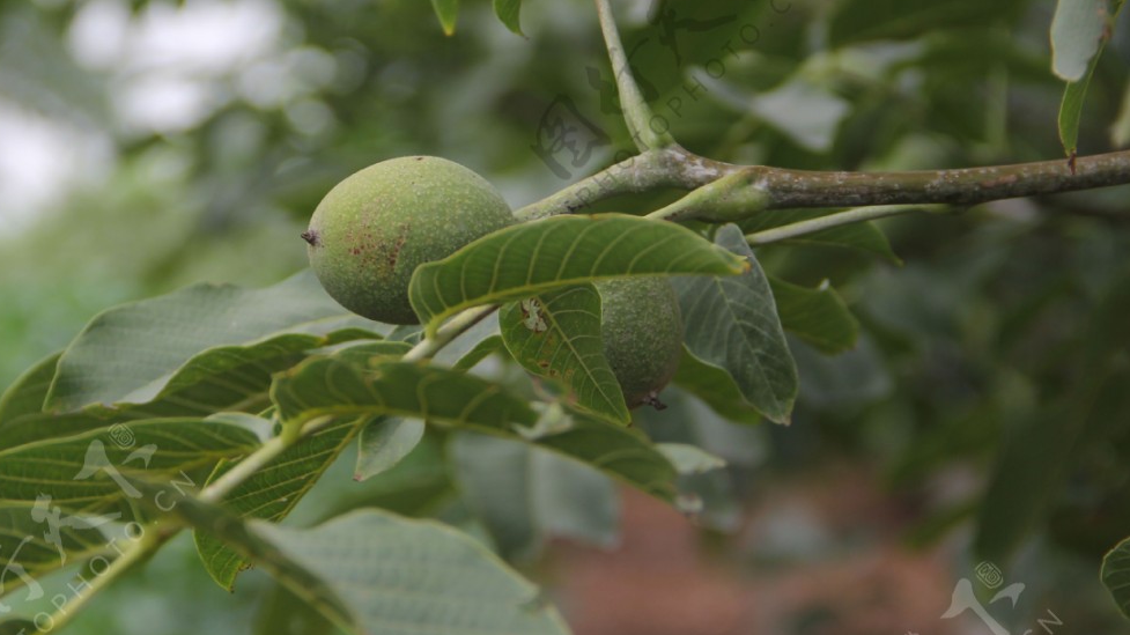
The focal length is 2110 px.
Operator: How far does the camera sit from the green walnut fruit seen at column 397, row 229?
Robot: 410 mm
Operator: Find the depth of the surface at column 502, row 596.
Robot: 353 mm
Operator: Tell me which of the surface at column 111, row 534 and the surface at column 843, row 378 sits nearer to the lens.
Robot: the surface at column 111, row 534
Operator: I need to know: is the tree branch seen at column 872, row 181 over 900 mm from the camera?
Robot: no
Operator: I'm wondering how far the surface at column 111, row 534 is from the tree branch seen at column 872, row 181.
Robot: 175 mm
